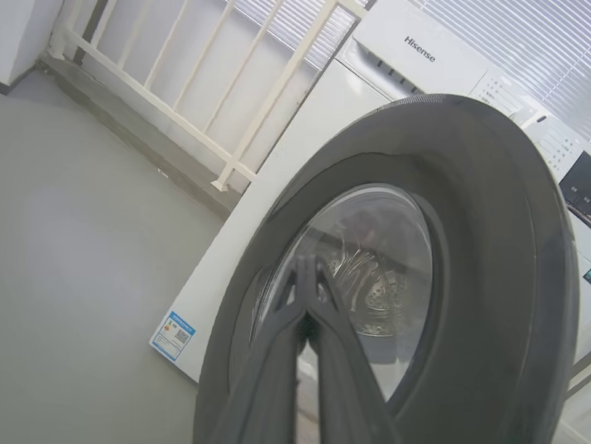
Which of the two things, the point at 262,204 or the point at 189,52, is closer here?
the point at 262,204

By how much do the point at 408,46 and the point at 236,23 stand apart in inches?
51.72

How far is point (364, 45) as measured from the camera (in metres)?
0.497

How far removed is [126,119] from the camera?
64.36 inches

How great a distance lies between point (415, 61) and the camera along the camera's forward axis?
486 mm

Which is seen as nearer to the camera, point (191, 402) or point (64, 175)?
point (191, 402)

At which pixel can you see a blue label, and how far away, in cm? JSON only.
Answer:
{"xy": [173, 336], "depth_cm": 67.5}

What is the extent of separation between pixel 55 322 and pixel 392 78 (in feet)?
2.698

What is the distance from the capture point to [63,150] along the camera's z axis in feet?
3.983

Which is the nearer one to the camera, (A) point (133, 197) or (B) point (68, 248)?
(B) point (68, 248)

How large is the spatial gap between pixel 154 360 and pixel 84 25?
2004mm

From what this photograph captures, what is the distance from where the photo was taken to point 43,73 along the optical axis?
169.1cm

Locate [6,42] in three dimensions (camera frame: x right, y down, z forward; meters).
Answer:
(-1.168, -0.726, 1.211)

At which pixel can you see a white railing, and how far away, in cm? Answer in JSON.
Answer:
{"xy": [195, 132], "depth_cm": 162.7}

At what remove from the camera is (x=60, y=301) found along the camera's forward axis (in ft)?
2.241

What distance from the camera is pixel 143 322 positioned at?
2.518ft

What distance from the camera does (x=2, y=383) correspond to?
0.489 m

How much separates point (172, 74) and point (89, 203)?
0.922 meters

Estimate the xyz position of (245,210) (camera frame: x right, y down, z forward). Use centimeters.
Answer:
(-9.4, -2.0, 58.2)
